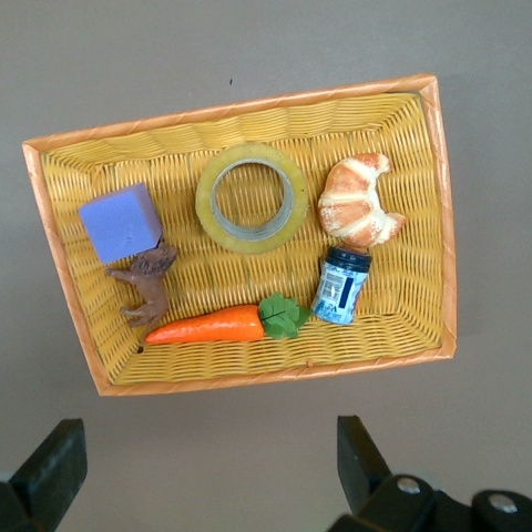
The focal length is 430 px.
Operator: Lateral shift needed to align the end effector with the purple cube, in centimeters? Reply in plain English.
Robot: My estimate is 10.3 cm to the left.
Operator: Before grasping the tape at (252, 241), what lateral and vertical alignment move is needed, in centimeters? Reply in plain English.
Robot: Slide 2.5 cm to the right and 5.5 cm up.
Operator: Tell me the along-axis distance from the gripper's tips to the tape. [centimeters] Reply in plain English.
Robot: About 28.2 cm.
Operator: How far must I translate sideways so my jaws align with the yellow basket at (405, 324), in centimeters? Reply in plain English.
Robot: Roughly 20.0 cm to the right.
Operator: 60 cm forward along the gripper axis — would that still leave it short of the purple cube? Answer yes or no.
Robot: no
